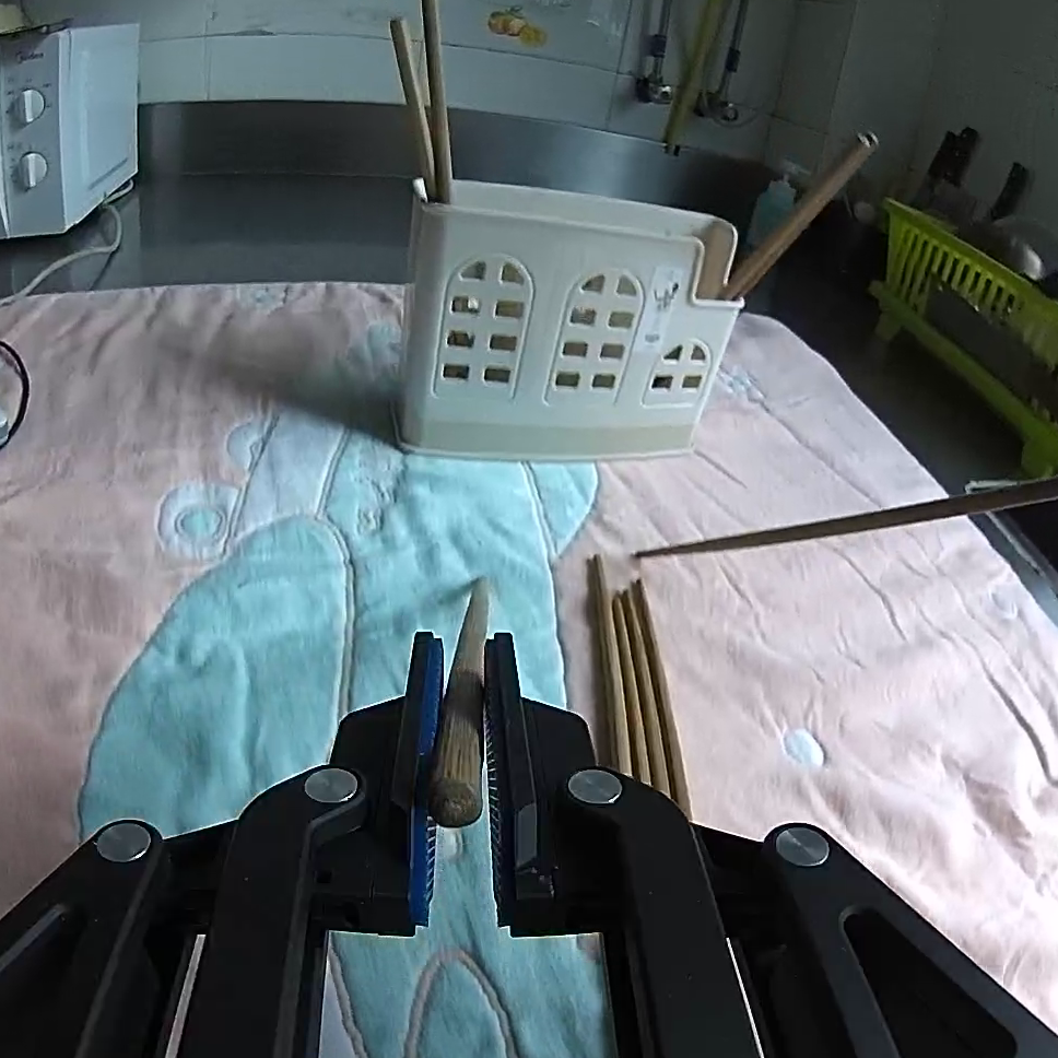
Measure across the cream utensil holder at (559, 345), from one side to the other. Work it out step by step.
True size ≈ 15.8 cm
Edges: (563, 459), (581, 194)
Size in the image = √((581 - 563)² + (459 - 194)²) = 266 px
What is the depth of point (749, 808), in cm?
23.1
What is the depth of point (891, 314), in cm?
75.3
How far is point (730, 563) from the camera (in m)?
0.35
